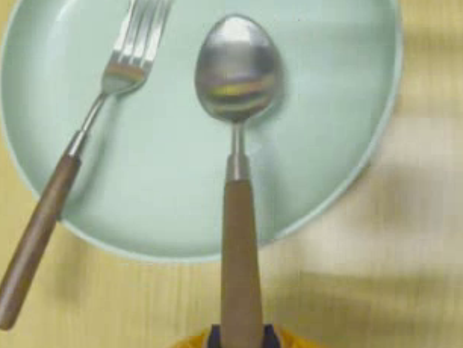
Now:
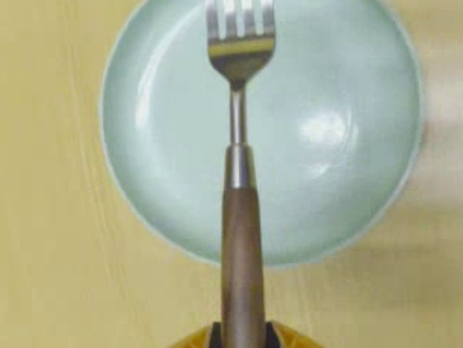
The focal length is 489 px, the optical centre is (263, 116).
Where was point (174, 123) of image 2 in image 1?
[86, 58]
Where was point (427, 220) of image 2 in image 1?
[356, 242]
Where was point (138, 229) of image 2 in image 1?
[9, 177]
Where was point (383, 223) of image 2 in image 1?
[299, 234]
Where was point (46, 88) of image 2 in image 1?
out of view
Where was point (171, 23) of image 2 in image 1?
out of view
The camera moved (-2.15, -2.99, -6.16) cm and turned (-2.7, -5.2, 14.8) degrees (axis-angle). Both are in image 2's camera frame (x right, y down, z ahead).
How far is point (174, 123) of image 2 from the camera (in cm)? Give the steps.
In image 1: (86, 58)
Lens distortion: too large to triangulate
Depth by eye ≈ 31.6 cm
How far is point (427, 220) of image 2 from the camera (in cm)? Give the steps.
In image 1: (356, 242)
Lens distortion: too large to triangulate
Depth by eye ≈ 27.1 cm
